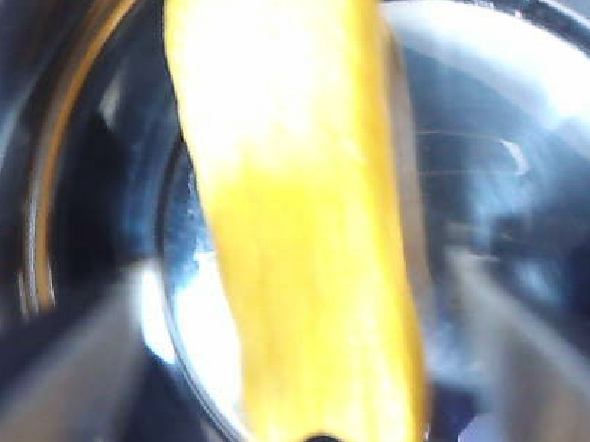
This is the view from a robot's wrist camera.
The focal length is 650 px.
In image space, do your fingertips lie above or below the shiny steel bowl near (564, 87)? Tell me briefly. The fingertips appear below the shiny steel bowl near (564, 87) in the frame.
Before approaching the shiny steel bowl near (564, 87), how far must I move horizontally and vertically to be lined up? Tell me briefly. I'd say 64 millimeters to the right and 25 millimeters up.
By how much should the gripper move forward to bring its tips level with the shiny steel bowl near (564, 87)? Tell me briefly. 45 millimeters along the approach axis.
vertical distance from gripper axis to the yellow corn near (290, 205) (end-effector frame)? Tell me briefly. 28 millimeters up.
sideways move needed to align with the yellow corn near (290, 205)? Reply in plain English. Roughly 4 millimeters to the left for the yellow corn near (290, 205).
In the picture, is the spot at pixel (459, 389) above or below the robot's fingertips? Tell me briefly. In the picture, the spot at pixel (459, 389) is below the robot's fingertips.
